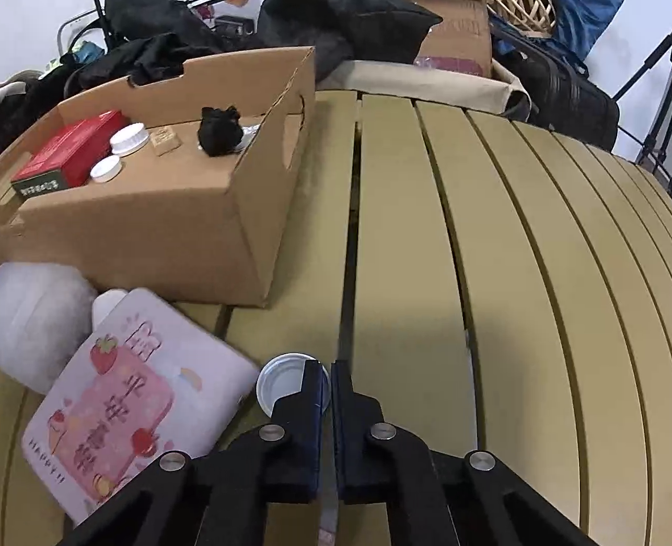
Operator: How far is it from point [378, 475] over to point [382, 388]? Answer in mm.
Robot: 59 millimetres.
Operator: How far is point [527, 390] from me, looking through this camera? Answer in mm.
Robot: 120 millimetres.
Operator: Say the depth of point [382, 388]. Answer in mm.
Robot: 124 millimetres.
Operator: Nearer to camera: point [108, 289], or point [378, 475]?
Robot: Point [378, 475].
